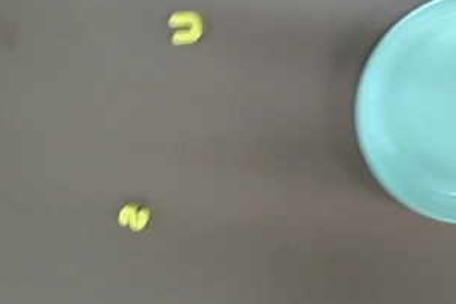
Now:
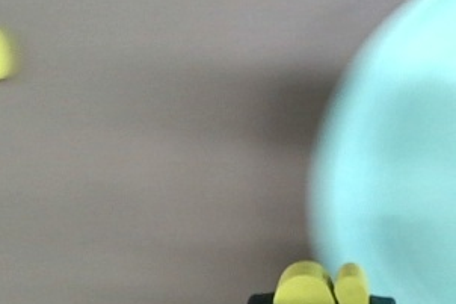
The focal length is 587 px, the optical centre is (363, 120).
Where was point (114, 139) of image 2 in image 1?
[253, 72]
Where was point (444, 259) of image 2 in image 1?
[414, 139]
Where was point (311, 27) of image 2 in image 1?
[356, 22]
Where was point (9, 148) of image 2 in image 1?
[200, 74]
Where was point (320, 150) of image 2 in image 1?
[356, 82]
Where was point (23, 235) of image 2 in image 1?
[203, 117]
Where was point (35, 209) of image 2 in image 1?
[210, 105]
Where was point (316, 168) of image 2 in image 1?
[354, 91]
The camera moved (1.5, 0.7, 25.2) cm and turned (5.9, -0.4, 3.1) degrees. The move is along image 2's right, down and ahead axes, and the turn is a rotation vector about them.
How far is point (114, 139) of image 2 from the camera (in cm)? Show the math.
In image 1: (253, 72)
Lens distortion: small
Corrected for the turn = (253, 72) rotated by (-5.9, 0.4, -3.1) degrees = (257, 138)
Parallax in x = 257 - 114 = 143 px
Pixels from centre = 257 - 363 = -106 px
Depth = (focal length * move right - pixels from centre * move ahead) / parallax = (587 * 1.5 - (-106) * 25.2) / 143 = (880.5 - (-2671.2)) / 143 = 3551.7 / 143 = 24.8 cm
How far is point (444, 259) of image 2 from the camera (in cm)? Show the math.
In image 1: (414, 139)
Lens distortion: small
Corrected for the turn = (414, 139) rotated by (-5.9, 0.4, -3.1) degrees = (421, 197)
Parallax in y = 197 - 259 = -62 px
Pixels from centre = 197 - 120 = 77 px
Depth = (focal length * move down - pixels from centre * move ahead) / parallax = (587 * 0.7 - 77 * 25.2) / (-62) = (410.9 - 1940.4) / (-62) = -1529.5 / (-62) = 24.7 cm
